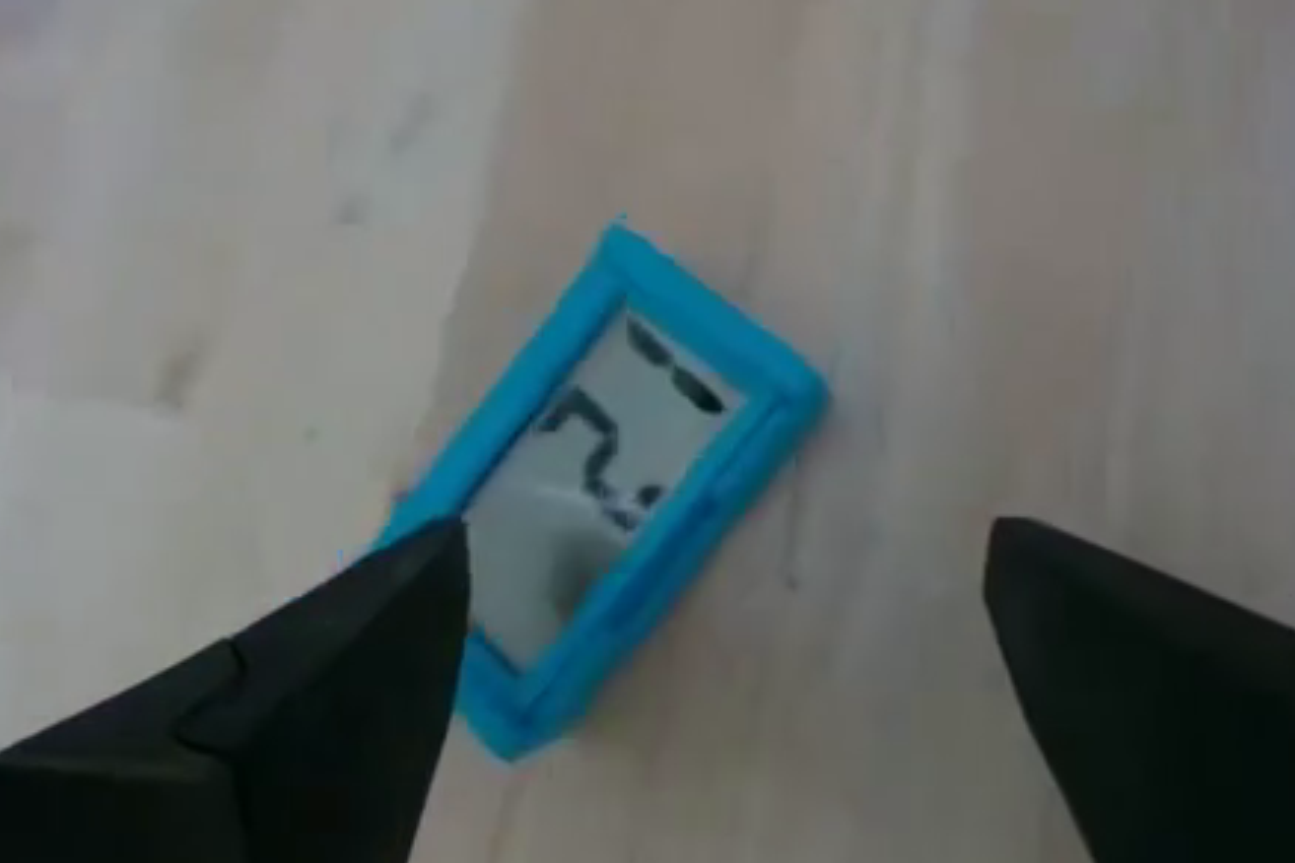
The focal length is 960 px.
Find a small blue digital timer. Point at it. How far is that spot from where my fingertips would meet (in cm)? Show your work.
Where the fingertips would meet: pixel (723, 550), depth ≈ 11.0 cm
Small blue digital timer: pixel (643, 418), depth ≈ 12.2 cm
Forward = object depth - fingertip depth = 12.2 - 11.0 = 1.2 cm
Right of the fingertips ≈ -0.9 cm
Down from the fingertips ≈ -1.5 cm
Distance = √(forward² + right² + down²) = √(1.2² + (-0.9)² + (-1.5)²) = 2.1 cm
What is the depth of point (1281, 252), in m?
0.112
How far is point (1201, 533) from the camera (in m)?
0.110
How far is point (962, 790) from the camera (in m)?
0.114
